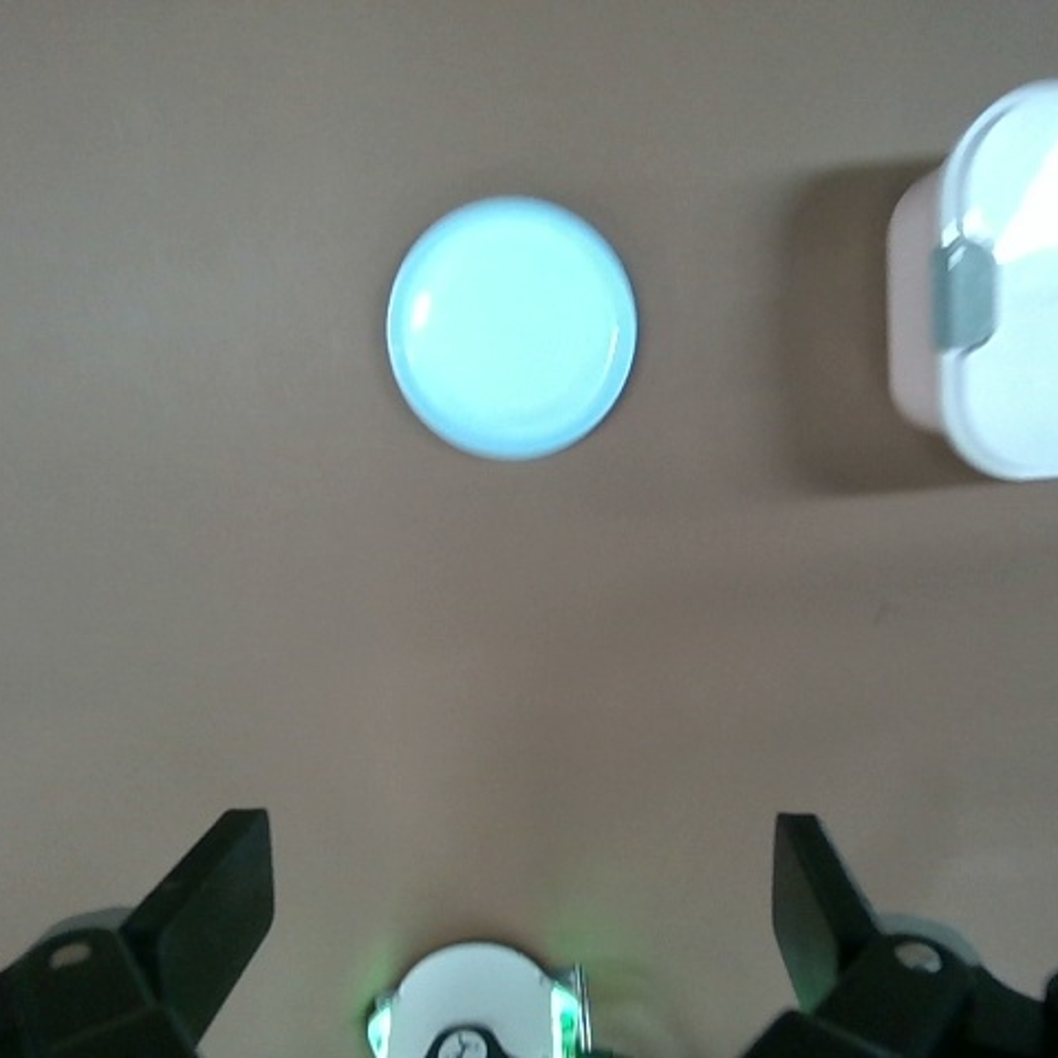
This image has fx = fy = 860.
the blue plate width (real) ... 18.5 cm
depth to the blue plate ... 65.1 cm
